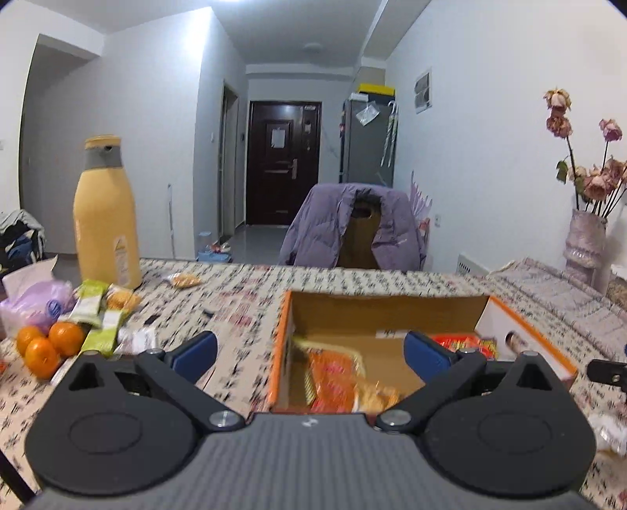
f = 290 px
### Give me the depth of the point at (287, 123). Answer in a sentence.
Judging by eye, the point at (287, 123) is 4.38 meters from the camera.

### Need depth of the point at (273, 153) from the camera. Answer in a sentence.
The point at (273, 153) has a depth from the camera of 4.52 meters.

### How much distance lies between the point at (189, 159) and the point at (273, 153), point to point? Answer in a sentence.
Measured point to point, the point at (189, 159) and the point at (273, 153) are 2.28 meters apart.

